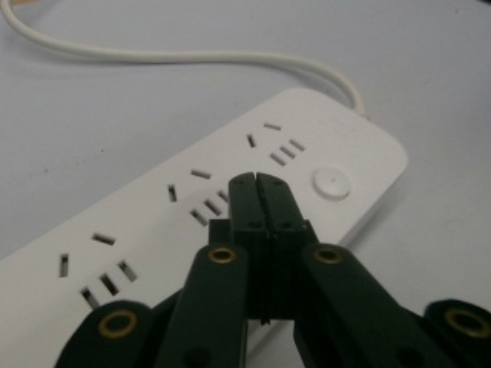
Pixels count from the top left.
[request] State whether the power strip lies to the right or left of the round button as seen in the image.
[reply] Left
[request] Judging by the image, which way, down or up, should the power strip go to reach the round button?
[reply] Up
